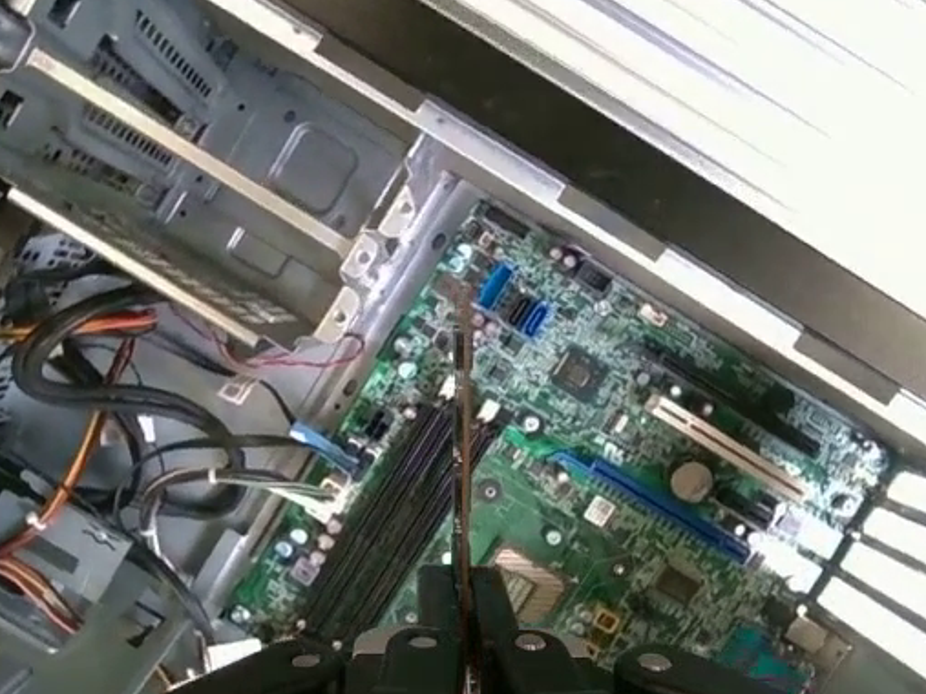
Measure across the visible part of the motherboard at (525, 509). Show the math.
True size ≈ 24.7 cm
Opposite edges: (355, 405), (806, 680)
Apparent size = √((806 - 355)² + (680 - 405)²) = 528 px
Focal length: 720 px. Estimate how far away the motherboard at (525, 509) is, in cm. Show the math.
Depth = focal length × true size / apparent size = 720 × 24.7 / 528 = 33.7 cm
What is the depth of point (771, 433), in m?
0.34
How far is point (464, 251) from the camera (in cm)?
33.7
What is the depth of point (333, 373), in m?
0.36
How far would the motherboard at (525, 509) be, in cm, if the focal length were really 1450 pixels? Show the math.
Depth = focal length × true size / apparent size = 1450 × 24.7 / 528 = 67.8 cm
